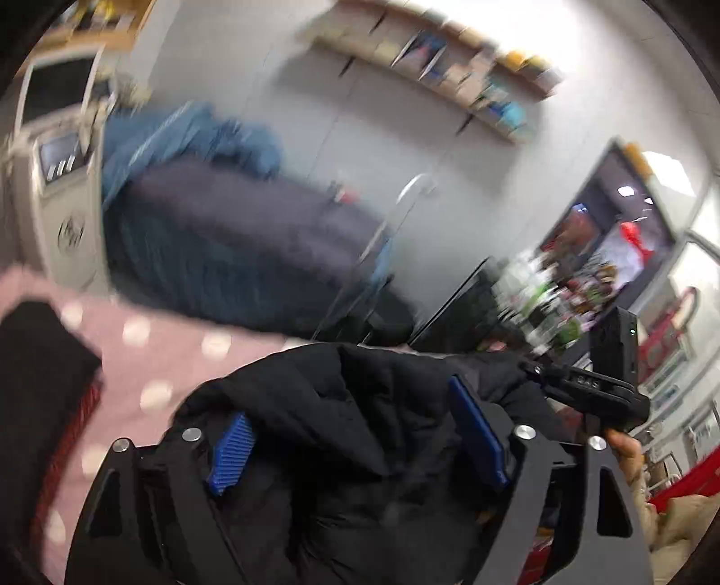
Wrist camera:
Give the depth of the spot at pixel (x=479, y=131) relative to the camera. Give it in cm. 113.5 cm
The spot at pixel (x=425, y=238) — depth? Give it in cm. 150.1 cm
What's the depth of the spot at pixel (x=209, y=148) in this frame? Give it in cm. 124.0 cm
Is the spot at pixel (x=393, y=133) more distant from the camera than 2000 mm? no
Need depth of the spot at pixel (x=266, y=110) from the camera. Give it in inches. 50.9 in
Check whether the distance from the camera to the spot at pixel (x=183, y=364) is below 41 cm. no
